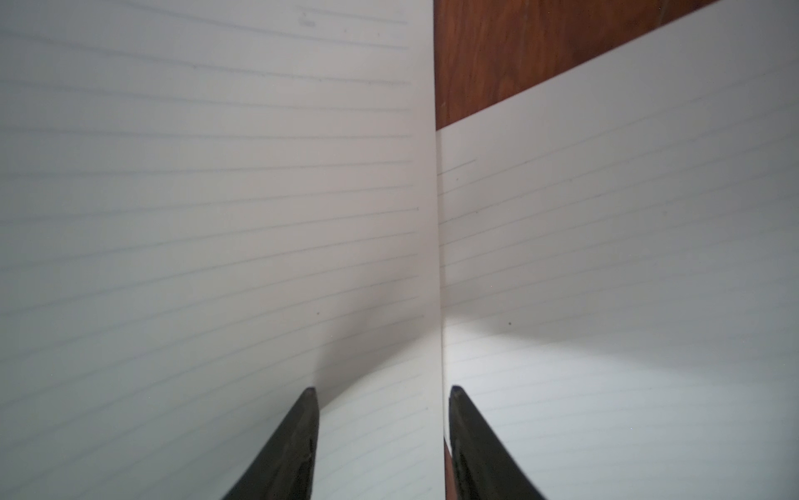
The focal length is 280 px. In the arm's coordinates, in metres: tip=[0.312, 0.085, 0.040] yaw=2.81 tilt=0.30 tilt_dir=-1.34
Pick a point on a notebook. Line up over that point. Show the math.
Notebook: pixel (254, 240)
Going straight down, the gripper lands at: (399, 370)
Gap right in the picture ≈ -0.041 m
Gap up in the picture ≈ 0.052 m
Picture right, in the arm's axes = (cos(yaw), sin(yaw)) = (cos(2.81), sin(2.81)) = (-0.946, 0.326)
Picture up, in the arm's axes = (-sin(yaw), cos(yaw)) = (-0.326, -0.946)
Move = gap right · picture right + gap up · picture up = -0.041 · (-0.946, 0.326) + 0.052 · (-0.326, -0.946) = (0.022, -0.063) m
New position = tip + move = (0.312, 0.085) + (0.022, -0.063) = (0.334, 0.022) m
Distance to move = √(0.022² + (-0.063)²) = 0.067 m
Already lined up (within 0.02 m)? 0.067 ≥ 0.02, so no
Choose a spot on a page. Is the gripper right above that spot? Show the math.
Page: pixel (620, 184)
Going straight down, the gripper lands at: (399, 370)
Gap right in the picture ≈ 0.074 m
Gap up in the picture ≈ 0.069 m
Picture right, in the arm's axes = (cos(yaw), sin(yaw)) = (cos(2.81), sin(2.81)) = (-0.946, 0.326)
Picture up, in the arm's axes = (-sin(yaw), cos(yaw)) = (-0.326, -0.946)
Move = gap right · picture right + gap up · picture up = 0.074 · (-0.946, 0.326) + 0.069 · (-0.326, -0.946) = (-0.092, -0.041) m
New position = tip + move = (0.312, 0.085) + (-0.092, -0.041) = (0.220, 0.044) m
Distance to move = √((-0.092)² + (-0.041)²) = 0.101 m
Lined up (within 0.02 m)? 0.101 ≥ 0.02, so no
